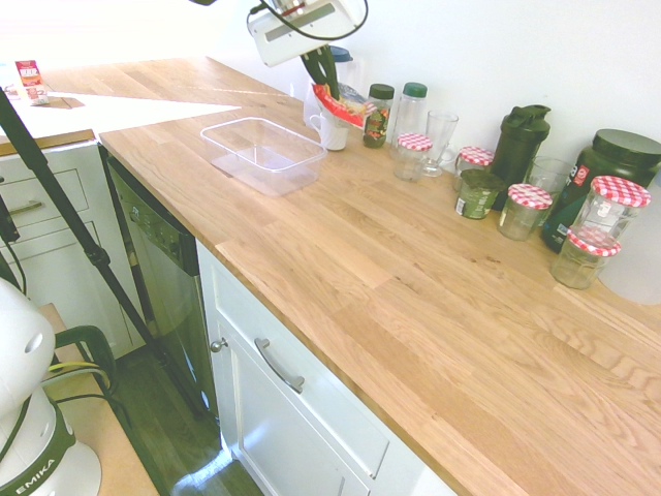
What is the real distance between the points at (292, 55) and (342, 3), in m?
0.128
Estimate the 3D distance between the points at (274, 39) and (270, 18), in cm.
3.4
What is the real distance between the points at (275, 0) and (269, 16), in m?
0.051
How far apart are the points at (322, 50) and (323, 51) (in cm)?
0.2
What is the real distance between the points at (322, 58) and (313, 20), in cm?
6.1
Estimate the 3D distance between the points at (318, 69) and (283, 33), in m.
0.081
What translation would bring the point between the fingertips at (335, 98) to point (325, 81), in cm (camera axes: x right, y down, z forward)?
-1.7, -2.1, -2.9
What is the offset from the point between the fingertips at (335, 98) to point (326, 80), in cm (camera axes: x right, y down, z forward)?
-1.5, -2.2, -3.1
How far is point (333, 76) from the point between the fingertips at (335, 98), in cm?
4.2
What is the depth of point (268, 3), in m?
0.643
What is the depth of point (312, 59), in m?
0.702
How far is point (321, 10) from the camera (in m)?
0.638
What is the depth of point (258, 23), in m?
0.688
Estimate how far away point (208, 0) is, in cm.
57.8
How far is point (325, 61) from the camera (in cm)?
69.6
